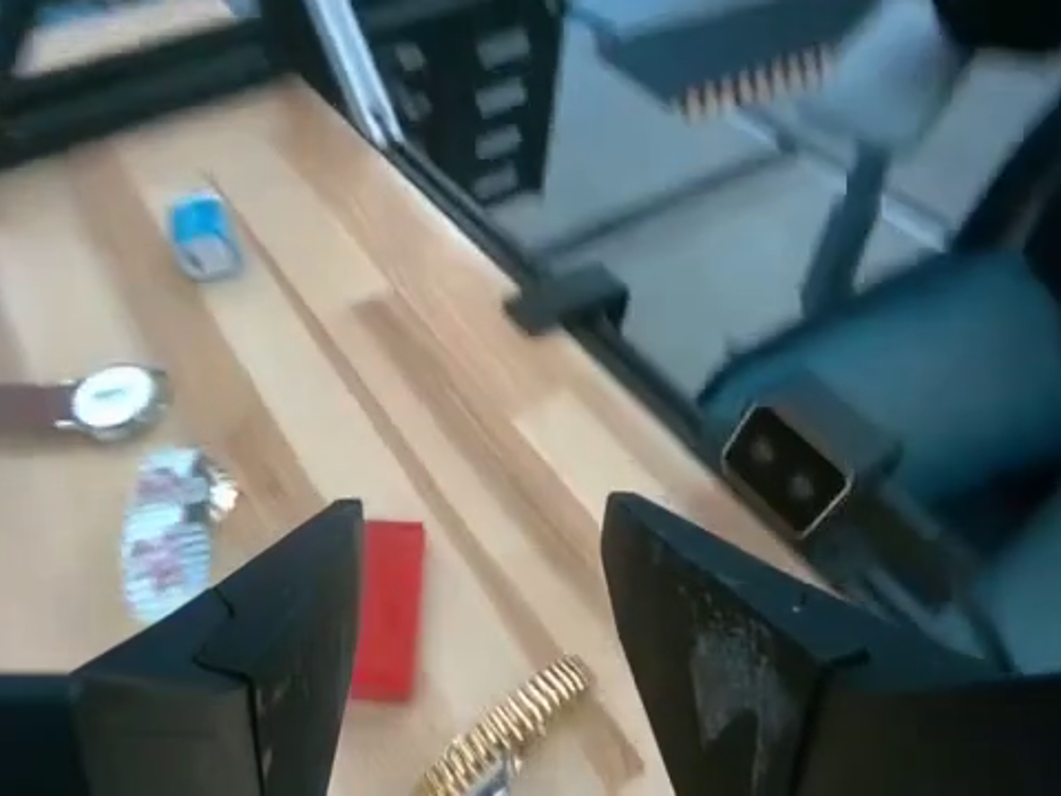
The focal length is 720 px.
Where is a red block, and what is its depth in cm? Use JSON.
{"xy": [390, 602], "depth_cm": 24.7}
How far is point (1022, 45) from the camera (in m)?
0.536
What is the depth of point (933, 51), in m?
0.556
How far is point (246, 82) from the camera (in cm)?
49.7
